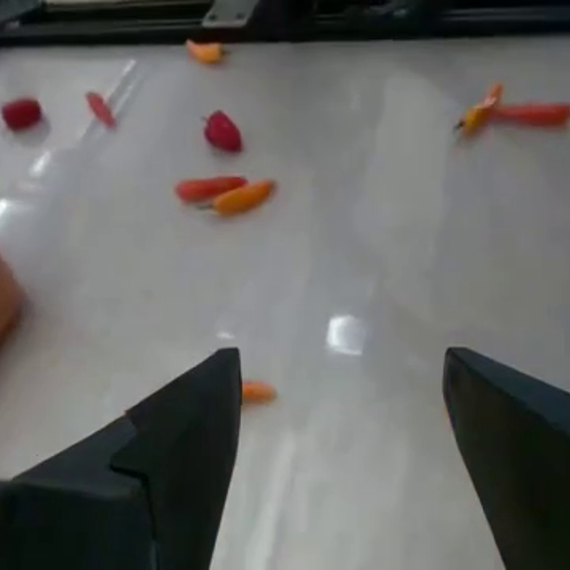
Is the separation between the small red pepper @ column 222, row 133 and the tool tip below 72 centimetres? True or false? Answer: true
Robot, is the orange pepper @ column 247, row 197 under 50 centimetres from your finger tips? True or false? Answer: true
